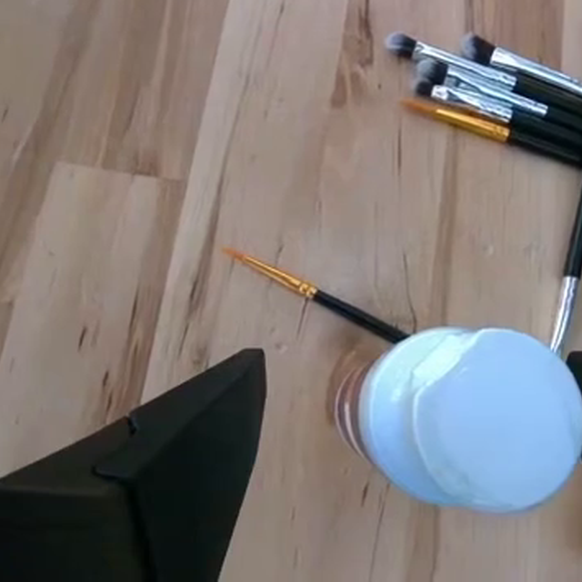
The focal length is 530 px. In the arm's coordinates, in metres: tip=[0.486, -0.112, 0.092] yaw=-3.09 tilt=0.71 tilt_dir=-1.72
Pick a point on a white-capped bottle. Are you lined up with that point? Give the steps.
White-capped bottle: pixel (471, 413)
Going straight down, the gripper lands at: (416, 383)
Offset right in the picture ≈ 0.000 m
Offset up in the picture ≈ -0.009 m
Picture right, in the arm's axes = (cos(yaw), sin(yaw)) = (cos(-3.09), sin(-3.09)) = (-0.999, -0.052)
Picture up, in the arm's axes = (-sin(yaw), cos(yaw)) = (0.052, -0.999)
Move = offset right × picture right + offset up × picture up = 0.000 × (-0.999, -0.052) + (-0.009) × (0.052, -0.999) = (0.000, 0.009) m
New position = tip + move = (0.486, -0.112) + (0.000, 0.009) = (0.486, -0.103) m
Distance to move = √(0.000² + 0.009²) = 0.009 m
Lined up (within 0.02 m)? 0.009 < 0.02, so yes
